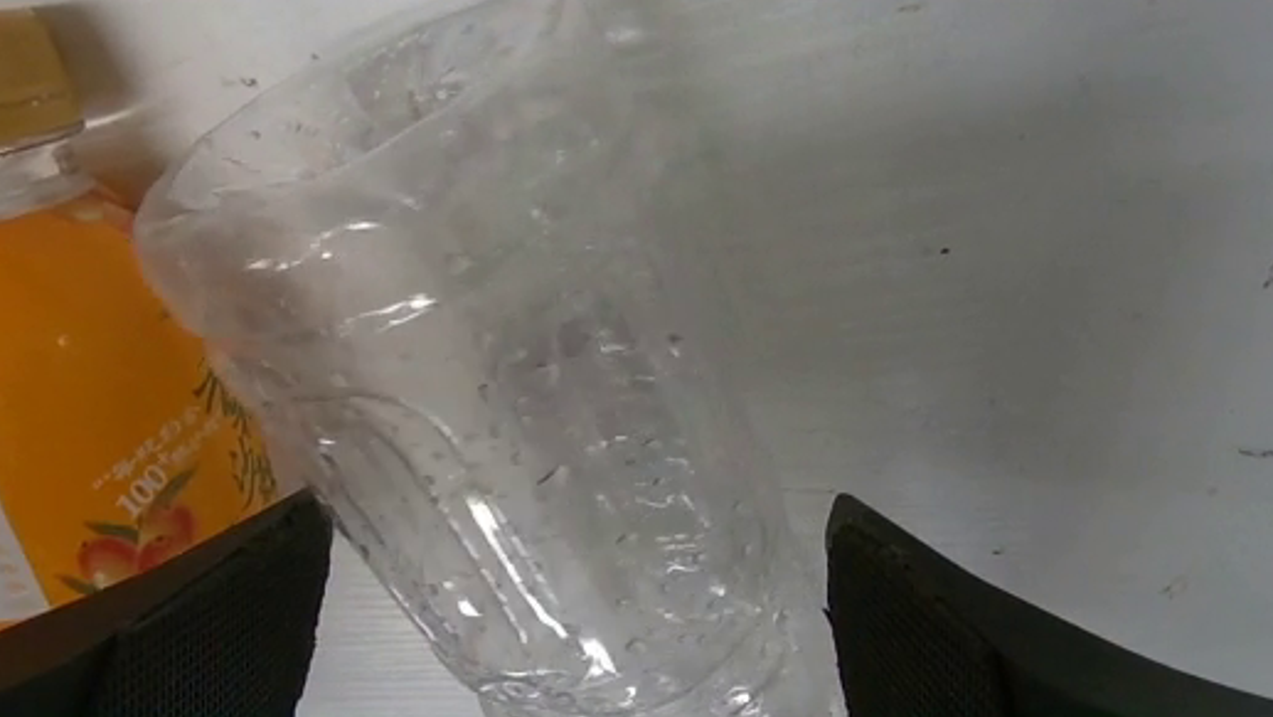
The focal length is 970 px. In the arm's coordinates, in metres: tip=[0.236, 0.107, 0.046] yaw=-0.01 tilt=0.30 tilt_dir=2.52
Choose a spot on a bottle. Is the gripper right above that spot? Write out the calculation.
Bottle: at (38, 439)
Going straight down, the gripper lands at: (633, 368)
Error right in the picture ~ -0.078 m
Error up in the picture ~ 0.013 m, ignoring height (the point only appears below the landing spot because of the viewpoint)
Picture right, in the arm's axes = (cos(yaw), sin(yaw)) = (cos(-0.01), sin(-0.01)) = (1.000, -0.010)
Picture up, in the arm's axes = (-sin(yaw), cos(yaw)) = (0.010, 1.000)
Move = error right * picture right + error up * picture up = -0.078 * (1.000, -0.010) + 0.013 * (0.010, 1.000) = (-0.078, 0.014) m
Goal = tip + move = (0.236, 0.107) + (-0.078, 0.014) = (0.158, 0.121) m
Distance to move = sqrt((-0.078)**2 + 0.014**2) = 0.079 m
Lined up (within 0.02 m)? 0.079 >= 0.02, so no
